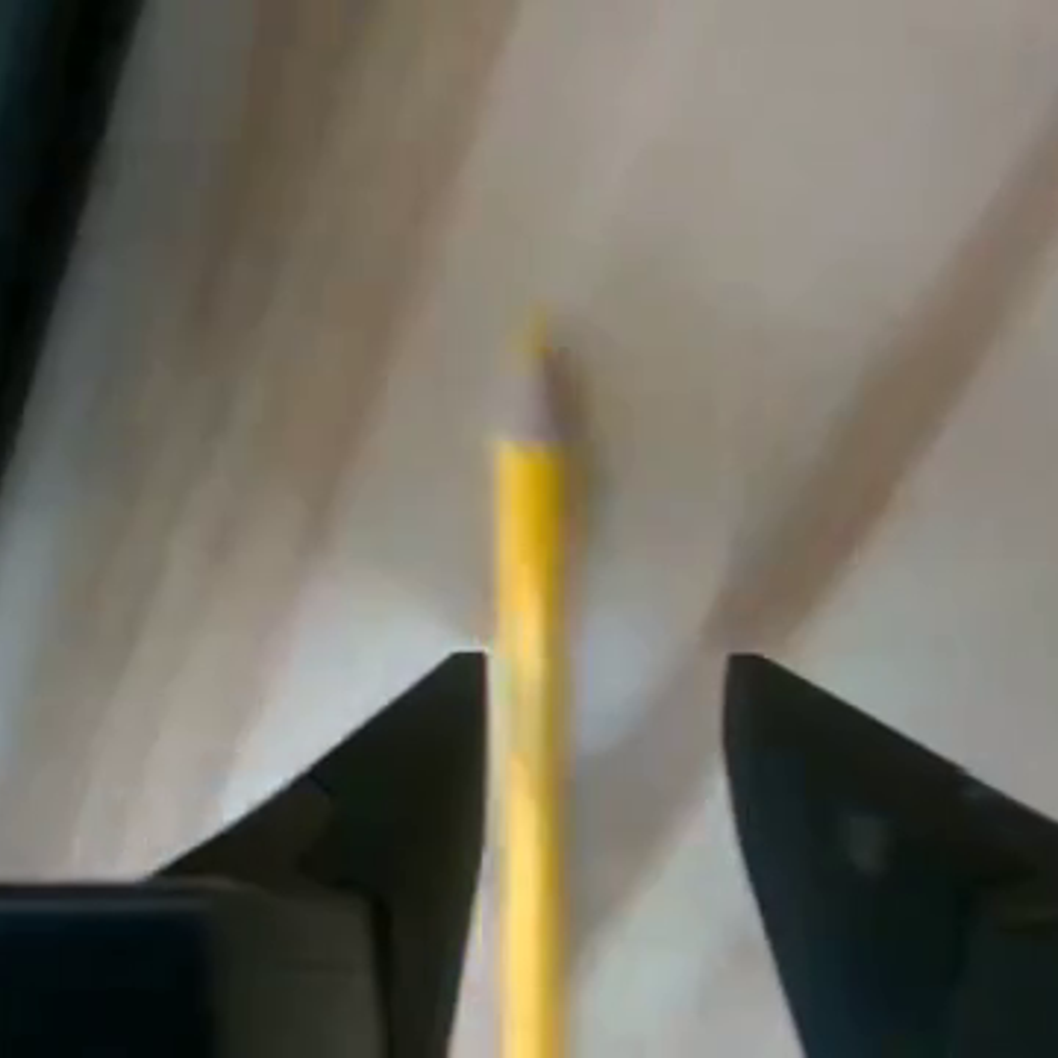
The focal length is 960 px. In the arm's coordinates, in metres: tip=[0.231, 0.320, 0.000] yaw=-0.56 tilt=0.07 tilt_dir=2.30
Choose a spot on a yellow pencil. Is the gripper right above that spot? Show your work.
Yellow pencil: pixel (530, 559)
Where the gripper would land: (621, 667)
Offset right in the picture ≈ -0.011 m
Offset up in the picture ≈ 0.014 m
Picture right, in the arm's axes = (cos(yaw), sin(yaw)) = (cos(-0.56), sin(-0.56)) = (0.847, -0.531)
Picture up, in the arm's axes = (-sin(yaw), cos(yaw)) = (0.531, 0.847)
Move = offset right × picture right + offset up × picture up = -0.011 × (0.847, -0.531) + 0.014 × (0.531, 0.847) = (-0.002, 0.018) m
Goal = tip + move = (0.231, 0.320) + (-0.002, 0.018) = (0.229, 0.338) m
Length of the move = √((-0.002)² + 0.018²) = 0.018 m
Lined up (within 0.02 m)? 0.018 < 0.02, so yes
